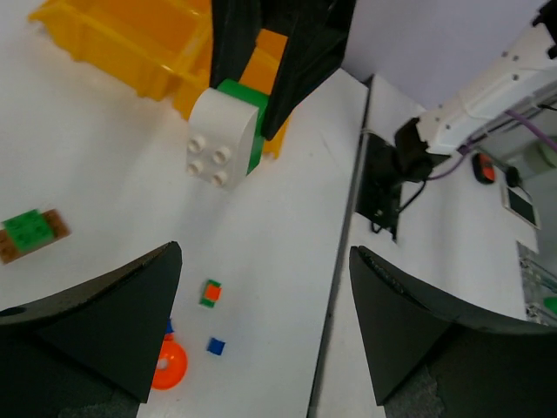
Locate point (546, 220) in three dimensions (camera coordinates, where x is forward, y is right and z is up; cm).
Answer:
(101.1, 81.0, -2.9)

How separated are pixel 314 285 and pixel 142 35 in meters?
0.454

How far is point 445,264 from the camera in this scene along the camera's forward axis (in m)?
0.682

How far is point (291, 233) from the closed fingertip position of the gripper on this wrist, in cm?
36.8

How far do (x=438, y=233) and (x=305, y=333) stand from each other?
39.9 centimetres

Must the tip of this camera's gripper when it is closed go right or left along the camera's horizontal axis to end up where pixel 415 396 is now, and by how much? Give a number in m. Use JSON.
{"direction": "right", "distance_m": 0.039}

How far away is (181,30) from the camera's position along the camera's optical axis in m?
0.491

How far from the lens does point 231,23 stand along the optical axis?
17.8 cm

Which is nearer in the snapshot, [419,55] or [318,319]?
[318,319]

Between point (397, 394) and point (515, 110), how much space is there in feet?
2.809

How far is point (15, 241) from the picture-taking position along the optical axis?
320 mm

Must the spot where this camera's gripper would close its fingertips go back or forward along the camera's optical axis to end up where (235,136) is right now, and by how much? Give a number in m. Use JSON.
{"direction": "forward", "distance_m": 0.024}

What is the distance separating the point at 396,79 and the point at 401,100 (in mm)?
49

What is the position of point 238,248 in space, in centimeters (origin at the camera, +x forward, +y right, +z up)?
(46.3, -5.3, -5.1)

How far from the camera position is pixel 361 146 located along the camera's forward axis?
675mm

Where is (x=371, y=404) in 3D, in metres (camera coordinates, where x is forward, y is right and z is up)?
(0.472, 0.131, -0.271)

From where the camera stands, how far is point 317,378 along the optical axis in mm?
454

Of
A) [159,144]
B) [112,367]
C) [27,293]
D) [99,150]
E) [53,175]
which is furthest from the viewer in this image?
[159,144]

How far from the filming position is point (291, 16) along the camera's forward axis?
0.210m

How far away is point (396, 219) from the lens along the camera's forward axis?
64.0cm

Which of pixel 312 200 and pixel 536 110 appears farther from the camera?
pixel 536 110

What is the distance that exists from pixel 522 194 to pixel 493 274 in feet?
1.123

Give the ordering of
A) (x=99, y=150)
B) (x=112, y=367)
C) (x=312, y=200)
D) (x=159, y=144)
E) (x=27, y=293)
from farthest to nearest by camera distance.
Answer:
1. (x=312, y=200)
2. (x=159, y=144)
3. (x=99, y=150)
4. (x=27, y=293)
5. (x=112, y=367)

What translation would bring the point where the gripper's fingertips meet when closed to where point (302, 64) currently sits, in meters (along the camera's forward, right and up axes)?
(0.030, 0.019, 0.095)

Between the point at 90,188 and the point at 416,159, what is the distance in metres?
0.464

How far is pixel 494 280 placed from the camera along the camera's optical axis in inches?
29.24

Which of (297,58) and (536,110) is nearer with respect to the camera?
(297,58)
